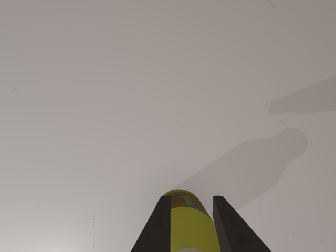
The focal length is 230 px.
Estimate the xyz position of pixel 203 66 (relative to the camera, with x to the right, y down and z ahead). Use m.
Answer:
(0.042, -0.070, 0.267)

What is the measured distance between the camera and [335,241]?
0.804ft

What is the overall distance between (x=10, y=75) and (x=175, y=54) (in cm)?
19.6

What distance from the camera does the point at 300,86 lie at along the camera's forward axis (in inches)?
10.41

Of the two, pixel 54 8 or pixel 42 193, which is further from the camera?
pixel 54 8

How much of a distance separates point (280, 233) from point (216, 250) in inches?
5.68

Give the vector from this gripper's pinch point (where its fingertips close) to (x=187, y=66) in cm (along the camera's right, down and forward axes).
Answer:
(1.0, -11.4, 14.3)

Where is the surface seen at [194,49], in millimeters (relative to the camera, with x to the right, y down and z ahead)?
(32, -91, 270)

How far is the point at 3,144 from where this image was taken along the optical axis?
0.26m

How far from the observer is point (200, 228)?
0.480 feet

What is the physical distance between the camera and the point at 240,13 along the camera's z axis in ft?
0.90

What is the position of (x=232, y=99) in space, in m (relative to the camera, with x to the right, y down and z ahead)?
(0.075, -0.031, 0.263)

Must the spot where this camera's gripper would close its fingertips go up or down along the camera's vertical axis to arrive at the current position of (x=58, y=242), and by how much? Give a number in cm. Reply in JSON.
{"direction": "down", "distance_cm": 8.2}

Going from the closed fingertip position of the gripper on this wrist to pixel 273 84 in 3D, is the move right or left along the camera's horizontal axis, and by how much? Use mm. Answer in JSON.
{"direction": "right", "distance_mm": 110}

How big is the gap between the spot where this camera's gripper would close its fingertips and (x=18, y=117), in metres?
0.24

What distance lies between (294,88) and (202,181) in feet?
0.50

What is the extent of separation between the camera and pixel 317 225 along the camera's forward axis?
9.73 inches

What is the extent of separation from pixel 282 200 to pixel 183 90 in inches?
6.51

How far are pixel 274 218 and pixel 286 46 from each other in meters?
0.20

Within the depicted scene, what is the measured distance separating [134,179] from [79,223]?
0.08 metres

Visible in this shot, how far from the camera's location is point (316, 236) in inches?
9.68

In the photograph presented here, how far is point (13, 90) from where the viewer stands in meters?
0.27

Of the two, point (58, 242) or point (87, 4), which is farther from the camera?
point (87, 4)

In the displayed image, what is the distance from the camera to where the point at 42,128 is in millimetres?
260

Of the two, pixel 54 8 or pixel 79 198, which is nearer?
pixel 79 198
